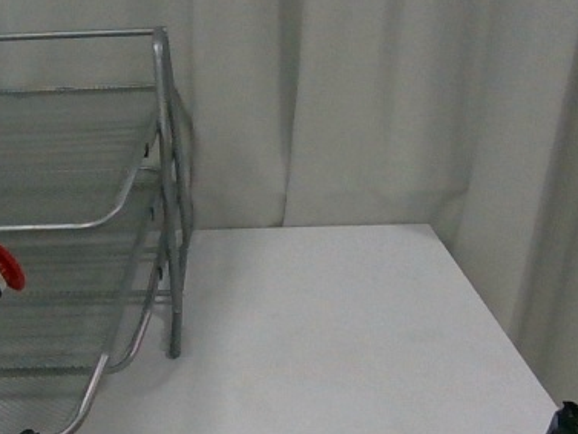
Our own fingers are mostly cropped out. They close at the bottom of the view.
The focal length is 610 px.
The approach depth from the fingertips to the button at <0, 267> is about 11.4 in.
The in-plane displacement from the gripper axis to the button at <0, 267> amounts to 6.1 in to the left and 4.7 in down.
